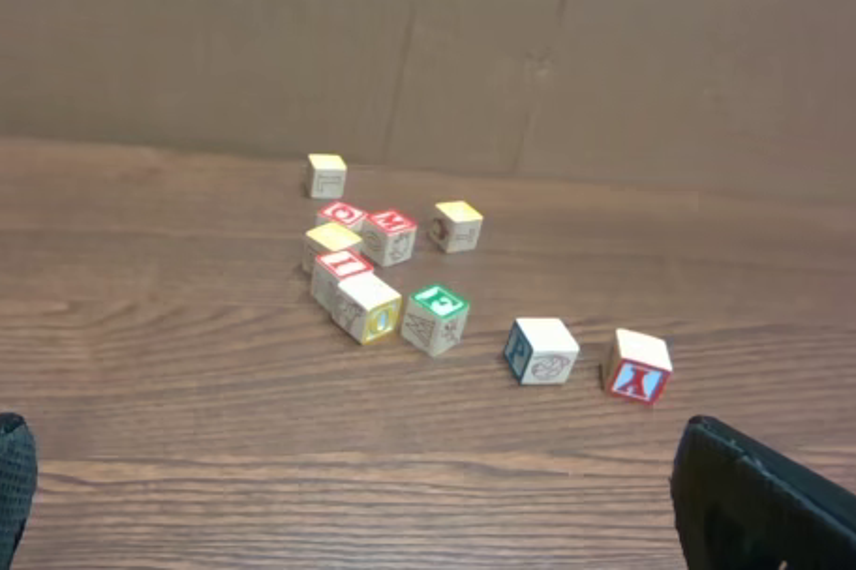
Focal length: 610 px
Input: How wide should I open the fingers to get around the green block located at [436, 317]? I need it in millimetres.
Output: 39 millimetres
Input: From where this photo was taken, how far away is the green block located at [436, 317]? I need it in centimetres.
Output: 37.2 centimetres
